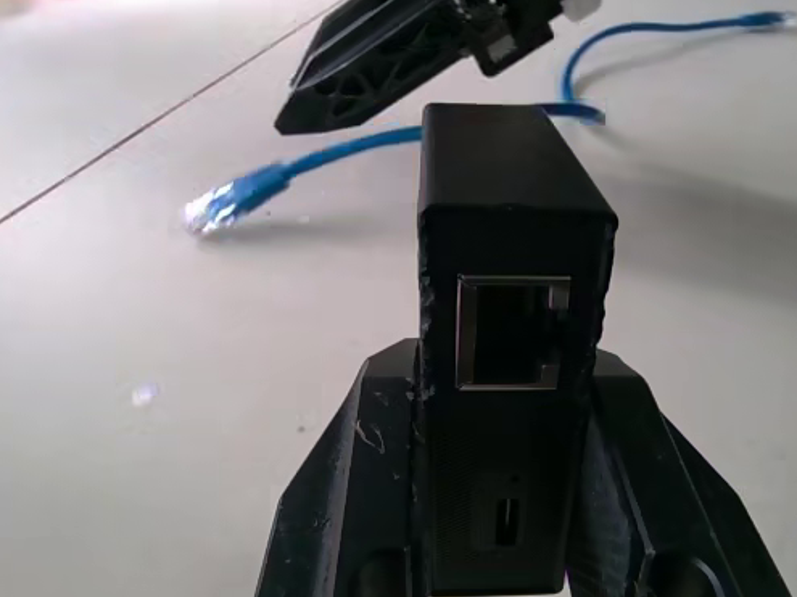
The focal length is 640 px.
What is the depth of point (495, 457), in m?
0.077
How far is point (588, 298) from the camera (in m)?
0.072
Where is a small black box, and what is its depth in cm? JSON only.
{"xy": [516, 224], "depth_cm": 6.9}
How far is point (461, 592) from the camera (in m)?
0.087
